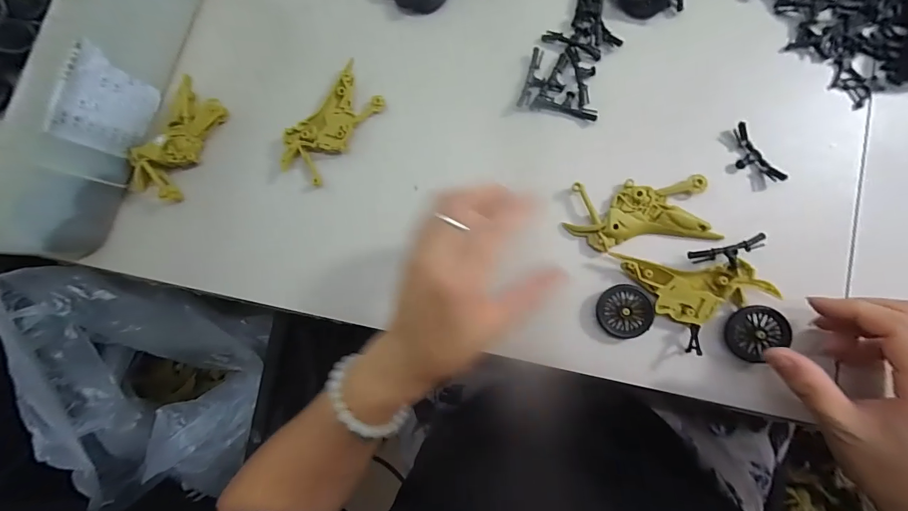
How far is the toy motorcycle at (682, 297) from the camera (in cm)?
26.6
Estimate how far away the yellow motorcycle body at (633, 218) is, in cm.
27.9
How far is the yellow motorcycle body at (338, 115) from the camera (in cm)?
32.1
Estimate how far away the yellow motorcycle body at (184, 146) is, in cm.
33.3
